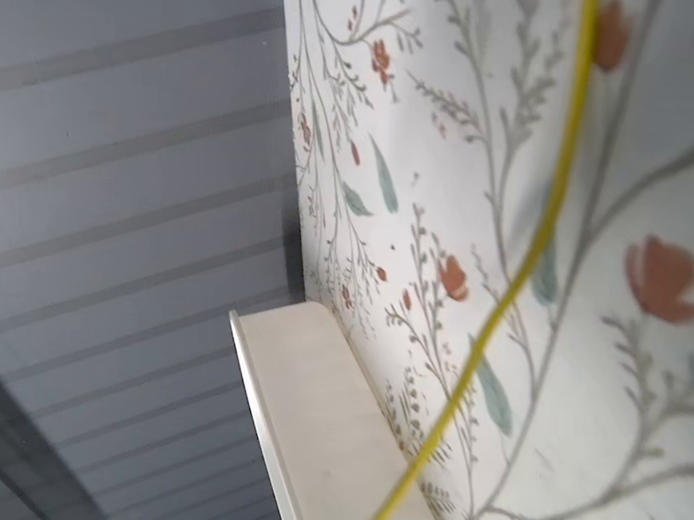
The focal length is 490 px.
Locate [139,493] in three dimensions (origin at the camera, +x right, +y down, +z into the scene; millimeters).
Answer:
(-259, 272, 568)

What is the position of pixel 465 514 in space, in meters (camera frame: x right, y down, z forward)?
(0.048, 0.100, 0.211)

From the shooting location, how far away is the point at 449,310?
0.587 feet

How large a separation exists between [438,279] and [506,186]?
0.178ft

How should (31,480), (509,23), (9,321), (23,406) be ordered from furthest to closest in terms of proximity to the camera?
1. (31,480)
2. (23,406)
3. (9,321)
4. (509,23)

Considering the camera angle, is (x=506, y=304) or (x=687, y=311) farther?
(x=506, y=304)

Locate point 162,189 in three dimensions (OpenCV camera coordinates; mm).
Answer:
(-135, -47, 343)

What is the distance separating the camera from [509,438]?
0.537 ft

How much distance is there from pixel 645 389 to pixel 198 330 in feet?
1.286

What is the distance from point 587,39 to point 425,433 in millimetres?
173

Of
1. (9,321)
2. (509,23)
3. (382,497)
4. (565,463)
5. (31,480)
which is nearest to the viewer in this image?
(509,23)

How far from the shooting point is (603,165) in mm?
105

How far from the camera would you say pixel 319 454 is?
0.799 feet

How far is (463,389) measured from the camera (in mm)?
178

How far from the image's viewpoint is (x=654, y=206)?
97 millimetres

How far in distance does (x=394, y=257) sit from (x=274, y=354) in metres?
0.109

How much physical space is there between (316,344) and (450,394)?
11.5 cm

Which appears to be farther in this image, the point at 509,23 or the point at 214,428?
the point at 214,428

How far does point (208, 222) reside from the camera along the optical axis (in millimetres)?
377

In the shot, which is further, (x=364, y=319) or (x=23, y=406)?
(x=23, y=406)

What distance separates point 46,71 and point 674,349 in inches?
12.23

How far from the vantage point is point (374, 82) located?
18.6cm

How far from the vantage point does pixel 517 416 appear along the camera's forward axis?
0.156 meters
